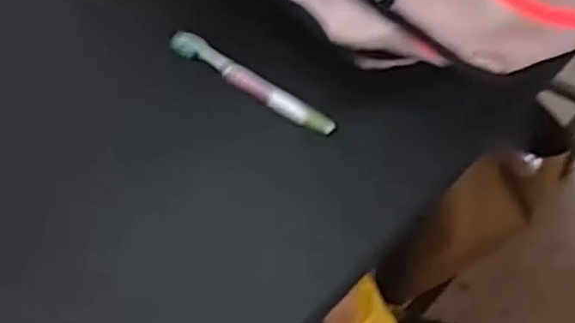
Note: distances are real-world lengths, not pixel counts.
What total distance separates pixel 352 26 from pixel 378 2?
28 millimetres

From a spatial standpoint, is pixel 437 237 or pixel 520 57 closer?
pixel 520 57

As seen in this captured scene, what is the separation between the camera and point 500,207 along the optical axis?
37.52 inches

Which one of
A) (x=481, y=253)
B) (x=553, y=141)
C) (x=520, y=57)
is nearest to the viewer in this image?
(x=520, y=57)

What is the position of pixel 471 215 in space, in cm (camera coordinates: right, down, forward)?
(26.2, 7.7, 96.0)

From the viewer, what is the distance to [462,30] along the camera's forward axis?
48.4 centimetres

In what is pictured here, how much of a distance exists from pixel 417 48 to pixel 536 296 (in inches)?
36.70

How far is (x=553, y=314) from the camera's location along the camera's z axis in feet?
4.170

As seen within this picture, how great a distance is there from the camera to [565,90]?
1.382 metres

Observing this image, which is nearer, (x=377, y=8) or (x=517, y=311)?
(x=377, y=8)

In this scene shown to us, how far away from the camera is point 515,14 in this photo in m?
0.458

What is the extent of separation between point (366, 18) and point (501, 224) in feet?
1.704

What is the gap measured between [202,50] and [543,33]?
308mm

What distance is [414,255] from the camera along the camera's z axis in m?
0.974

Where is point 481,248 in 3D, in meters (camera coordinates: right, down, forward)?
(0.279, 0.125, 0.975)

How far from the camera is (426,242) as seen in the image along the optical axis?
0.968m

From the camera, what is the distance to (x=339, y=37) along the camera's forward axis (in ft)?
1.800

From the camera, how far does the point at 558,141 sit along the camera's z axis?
896 millimetres

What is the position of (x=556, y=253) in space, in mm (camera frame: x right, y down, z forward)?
(549, 187, 1377)

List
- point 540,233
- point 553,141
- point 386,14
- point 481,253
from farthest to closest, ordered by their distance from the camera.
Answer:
point 540,233 → point 481,253 → point 553,141 → point 386,14

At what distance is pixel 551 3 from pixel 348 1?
169mm

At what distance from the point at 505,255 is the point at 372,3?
1.000 meters

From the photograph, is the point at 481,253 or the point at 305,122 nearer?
the point at 305,122
